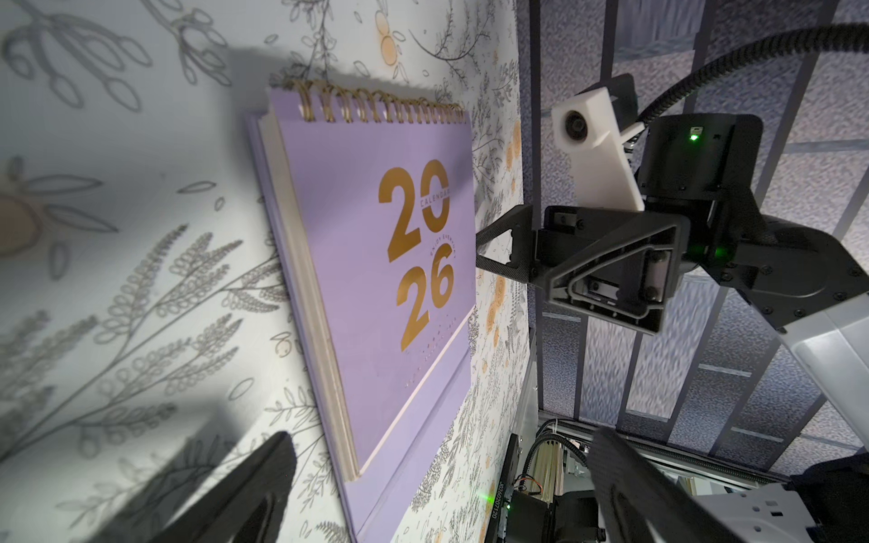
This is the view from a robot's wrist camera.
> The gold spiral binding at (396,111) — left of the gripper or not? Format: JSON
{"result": true}
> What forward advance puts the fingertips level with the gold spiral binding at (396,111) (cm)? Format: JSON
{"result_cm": 9.3}
